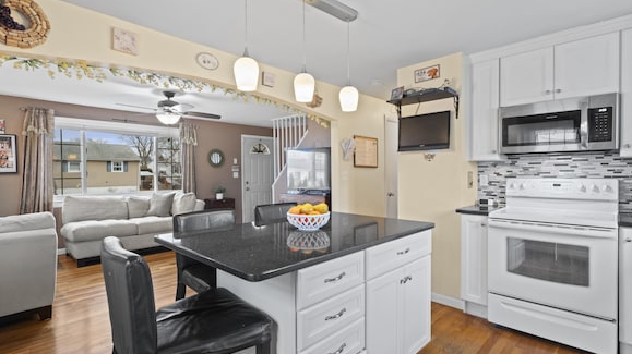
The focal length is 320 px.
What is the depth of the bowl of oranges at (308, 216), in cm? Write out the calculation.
Endpoints: (286, 216), (330, 216)
Physical span ≈ 26.0 cm
Span in pixels = 330 - 286 = 44 px
Depth = focal length · physical span / span in pixels = 320 · 26.0 / 44 = 189.1 cm
